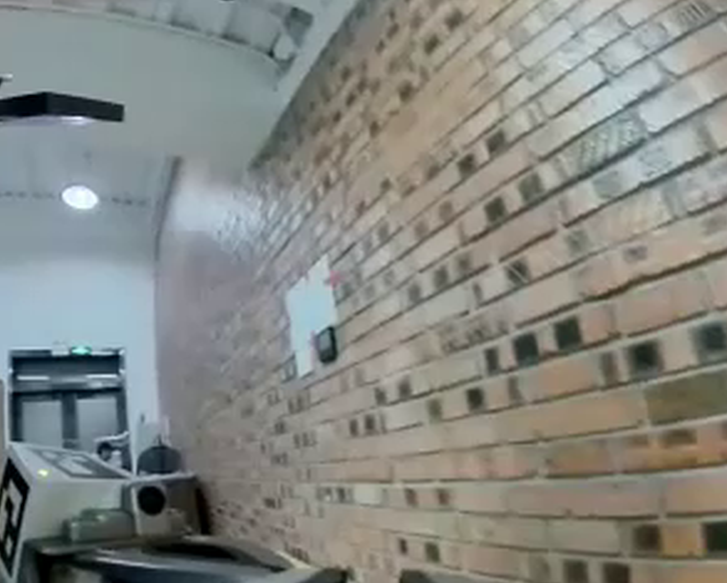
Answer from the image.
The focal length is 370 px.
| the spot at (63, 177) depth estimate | 4.98 metres. |
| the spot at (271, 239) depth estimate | 1.54 metres. |
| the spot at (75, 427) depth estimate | 4.42 metres. |
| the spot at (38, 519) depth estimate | 0.13 metres. |
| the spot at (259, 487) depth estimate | 1.51 metres. |
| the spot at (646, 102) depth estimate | 0.46 metres. |
